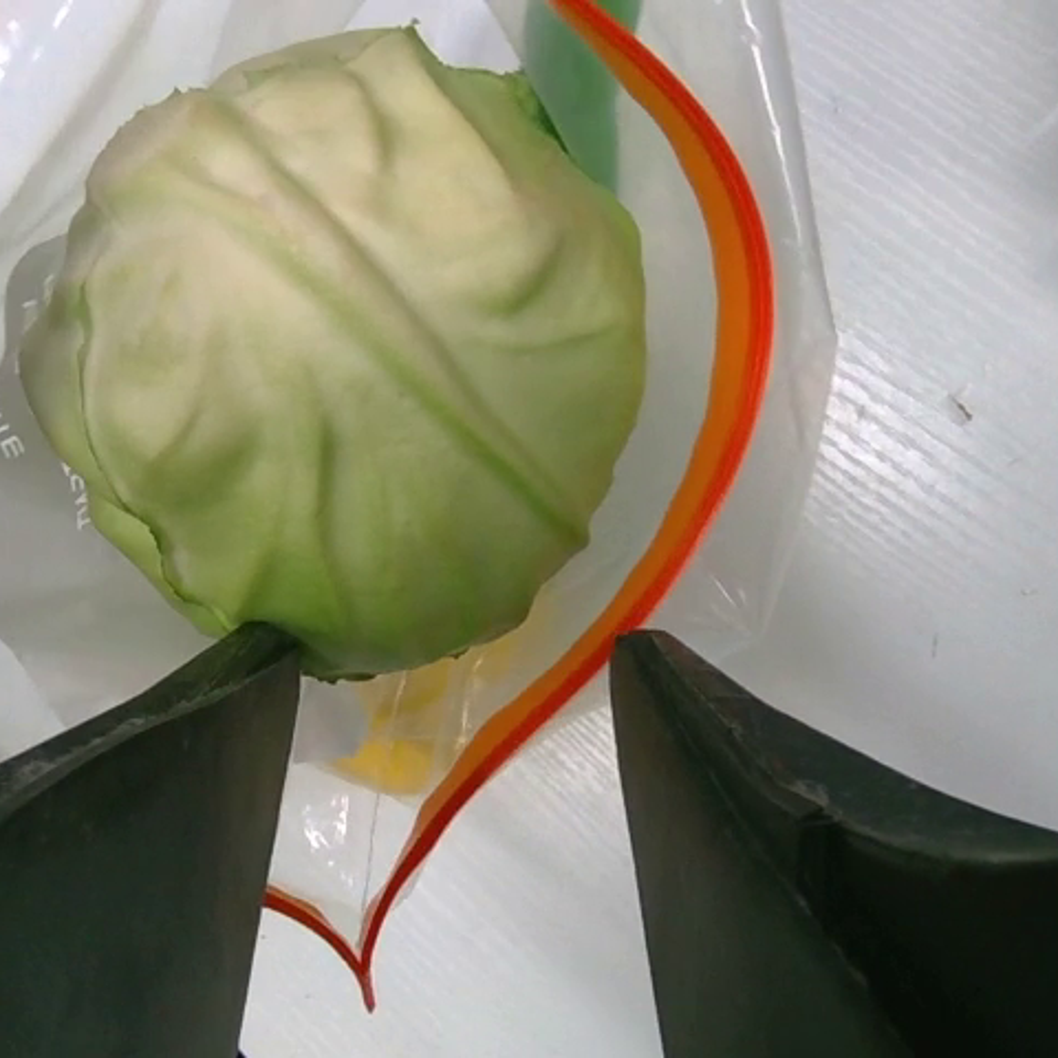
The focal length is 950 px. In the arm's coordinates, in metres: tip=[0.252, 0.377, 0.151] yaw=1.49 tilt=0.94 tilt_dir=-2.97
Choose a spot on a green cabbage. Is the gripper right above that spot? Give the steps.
Green cabbage: pixel (333, 353)
Going straight down, the gripper lands at: (450, 641)
Gap right in the image ≈ -0.003 m
Gap up in the image ≈ 0.039 m
Image right, in the arm's axes = (cos(yaw), sin(yaw)) = (cos(1.49), sin(1.49)) = (0.081, 0.997)
Image up, in the arm's axes = (-sin(yaw), cos(yaw)) = (-0.997, 0.081)
Move = gap right × image right + gap up × image up = -0.003 × (0.081, 0.997) + 0.039 × (-0.997, 0.081) = (-0.039, 0.000) m
Goal = tip + move = (0.252, 0.377) + (-0.039, 0.000) = (0.213, 0.377) m
Distance to move = √((-0.039)² + 0.000²) = 0.039 m
Lined up (within 0.02 m)? 0.039 ≥ 0.02, so no
